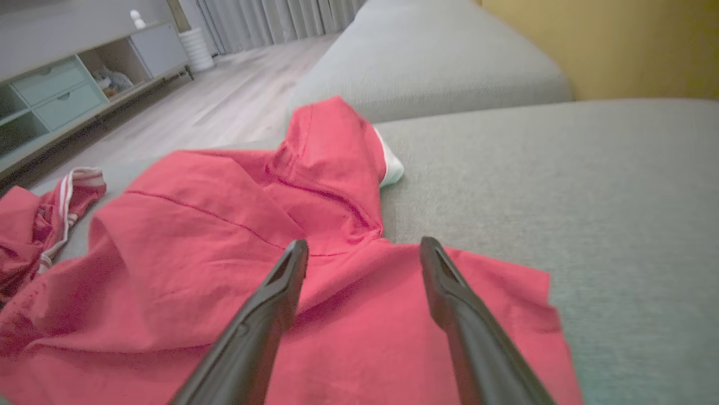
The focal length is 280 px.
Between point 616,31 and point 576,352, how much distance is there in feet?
1.73

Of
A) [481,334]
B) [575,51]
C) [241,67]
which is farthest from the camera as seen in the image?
[241,67]

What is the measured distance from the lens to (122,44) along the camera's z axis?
1967 millimetres

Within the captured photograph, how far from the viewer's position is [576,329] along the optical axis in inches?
5.06

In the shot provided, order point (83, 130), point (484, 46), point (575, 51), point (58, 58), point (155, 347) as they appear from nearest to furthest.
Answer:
point (155, 347) → point (575, 51) → point (484, 46) → point (58, 58) → point (83, 130)

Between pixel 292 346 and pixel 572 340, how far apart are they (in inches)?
5.13

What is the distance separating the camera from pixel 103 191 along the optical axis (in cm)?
31.8

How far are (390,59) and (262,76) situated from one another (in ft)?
6.42

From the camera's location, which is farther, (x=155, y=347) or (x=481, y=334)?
(x=155, y=347)

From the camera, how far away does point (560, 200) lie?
0.19 m

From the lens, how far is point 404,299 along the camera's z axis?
13.8 centimetres

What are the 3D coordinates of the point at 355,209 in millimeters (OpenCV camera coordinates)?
(-3, -10, 177)

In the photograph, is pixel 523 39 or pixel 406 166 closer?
pixel 406 166

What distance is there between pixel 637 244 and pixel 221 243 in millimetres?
230

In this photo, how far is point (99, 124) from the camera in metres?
2.06

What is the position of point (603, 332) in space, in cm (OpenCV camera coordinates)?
(11.4, 5.0, 12.6)

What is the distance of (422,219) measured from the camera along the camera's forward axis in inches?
7.57

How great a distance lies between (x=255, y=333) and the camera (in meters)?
0.07

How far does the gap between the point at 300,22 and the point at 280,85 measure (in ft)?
5.75

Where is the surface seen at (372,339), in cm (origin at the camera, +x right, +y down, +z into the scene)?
(0.6, 5.3, 12.9)

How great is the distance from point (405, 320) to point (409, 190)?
11.3 centimetres

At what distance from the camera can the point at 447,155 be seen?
0.25m

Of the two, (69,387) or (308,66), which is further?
(308,66)
